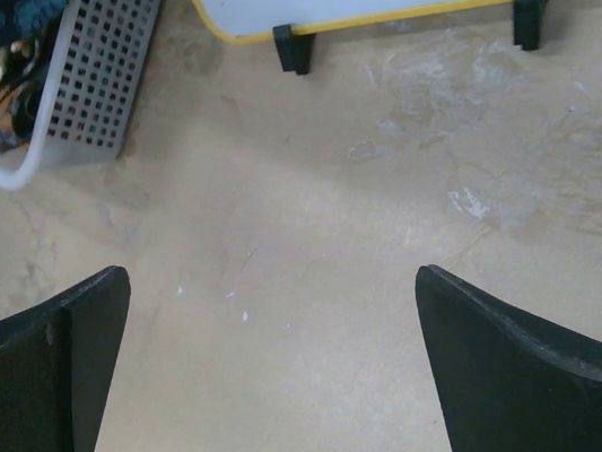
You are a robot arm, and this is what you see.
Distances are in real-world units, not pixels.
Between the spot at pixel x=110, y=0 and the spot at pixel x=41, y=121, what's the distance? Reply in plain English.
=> The distance is about 0.113 m.
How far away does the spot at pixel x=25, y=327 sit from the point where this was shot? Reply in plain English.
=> I'd say 0.092 m.
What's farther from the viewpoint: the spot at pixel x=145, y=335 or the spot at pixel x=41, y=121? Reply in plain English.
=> The spot at pixel x=145, y=335 is the farther one.
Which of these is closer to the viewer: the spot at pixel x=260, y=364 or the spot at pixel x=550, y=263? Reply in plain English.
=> Closer: the spot at pixel x=550, y=263
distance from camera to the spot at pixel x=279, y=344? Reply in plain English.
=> About 0.355 m from the camera.
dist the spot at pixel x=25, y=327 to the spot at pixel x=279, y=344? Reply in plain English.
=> approx 0.274 m
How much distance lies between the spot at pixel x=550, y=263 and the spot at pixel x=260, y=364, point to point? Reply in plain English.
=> Looks like 0.206 m.
